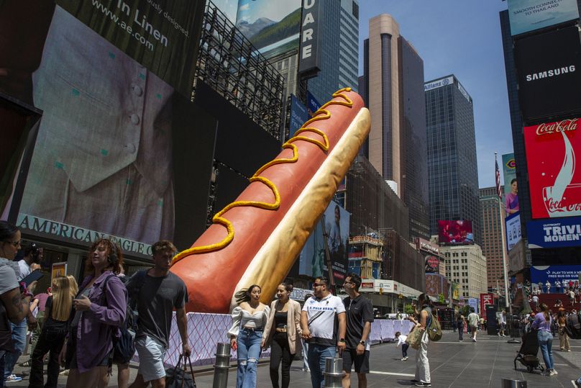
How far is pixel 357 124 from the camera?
45.1 ft

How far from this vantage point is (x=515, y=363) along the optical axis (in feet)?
31.9

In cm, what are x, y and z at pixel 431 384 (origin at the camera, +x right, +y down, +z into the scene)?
(260, 349, 739)

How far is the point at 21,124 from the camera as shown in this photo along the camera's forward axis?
1224 centimetres

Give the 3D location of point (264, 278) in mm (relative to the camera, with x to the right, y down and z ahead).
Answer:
(-565, 1827, 8664)

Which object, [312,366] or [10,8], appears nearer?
[312,366]

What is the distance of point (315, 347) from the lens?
4934 mm

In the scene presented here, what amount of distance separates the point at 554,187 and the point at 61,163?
47.3m

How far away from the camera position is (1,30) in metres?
12.0

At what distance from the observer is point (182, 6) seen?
65.9 ft

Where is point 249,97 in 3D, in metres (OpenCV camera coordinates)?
(-3.24, -7.55, 31.52)

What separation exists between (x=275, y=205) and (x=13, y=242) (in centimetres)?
686

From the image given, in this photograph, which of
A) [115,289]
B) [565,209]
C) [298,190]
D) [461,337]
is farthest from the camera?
[565,209]

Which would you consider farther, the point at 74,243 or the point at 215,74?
the point at 215,74

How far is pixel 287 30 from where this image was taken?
39.7 meters

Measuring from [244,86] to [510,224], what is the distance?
5592 centimetres

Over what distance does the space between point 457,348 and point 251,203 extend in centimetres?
1181

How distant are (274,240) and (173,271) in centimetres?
244

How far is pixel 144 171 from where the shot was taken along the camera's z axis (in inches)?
649

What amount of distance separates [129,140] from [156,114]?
6.54ft

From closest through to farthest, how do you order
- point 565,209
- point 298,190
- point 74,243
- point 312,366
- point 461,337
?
point 312,366 → point 298,190 → point 74,243 → point 461,337 → point 565,209

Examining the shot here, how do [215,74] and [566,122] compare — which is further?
[566,122]

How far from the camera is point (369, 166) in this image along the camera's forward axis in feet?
218
